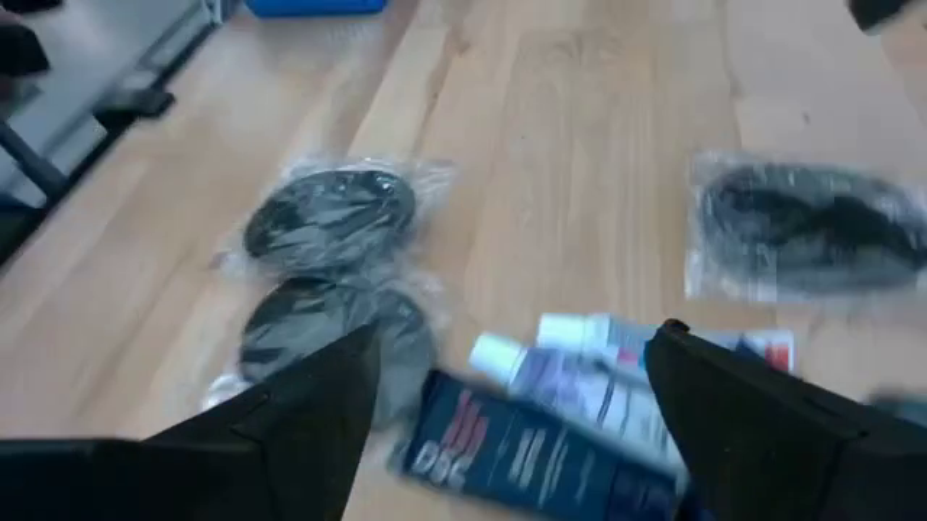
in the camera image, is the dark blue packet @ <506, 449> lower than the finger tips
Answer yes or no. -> Yes
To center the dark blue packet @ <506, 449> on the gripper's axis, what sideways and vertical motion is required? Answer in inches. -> Right: 0.2 in, then down: 2.6 in
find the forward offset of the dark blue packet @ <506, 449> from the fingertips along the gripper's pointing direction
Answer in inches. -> 1.6 in
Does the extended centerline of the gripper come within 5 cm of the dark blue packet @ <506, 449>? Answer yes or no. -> No
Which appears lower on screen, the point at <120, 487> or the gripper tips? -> The point at <120, 487>
